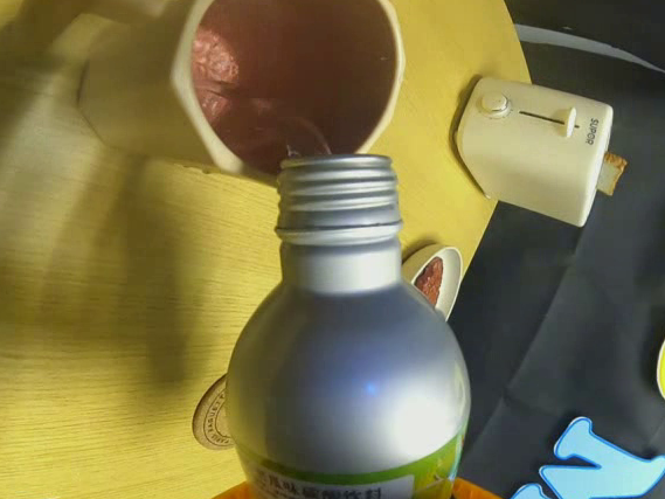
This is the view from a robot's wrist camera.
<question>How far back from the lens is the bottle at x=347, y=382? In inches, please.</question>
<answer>The bottle at x=347, y=382 sits about 2.8 in away.</answer>
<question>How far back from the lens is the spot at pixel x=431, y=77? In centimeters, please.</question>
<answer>It's roughly 35.8 cm from the lens.</answer>
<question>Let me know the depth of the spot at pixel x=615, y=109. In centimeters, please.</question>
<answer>That's 60.4 cm.</answer>
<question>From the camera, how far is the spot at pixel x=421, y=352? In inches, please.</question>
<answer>Its depth is about 3.1 in.</answer>
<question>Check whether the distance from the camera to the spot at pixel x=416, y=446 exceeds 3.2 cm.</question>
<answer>yes</answer>
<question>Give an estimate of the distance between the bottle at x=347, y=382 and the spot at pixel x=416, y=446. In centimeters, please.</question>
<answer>Around 2.4 cm, point to point.</answer>
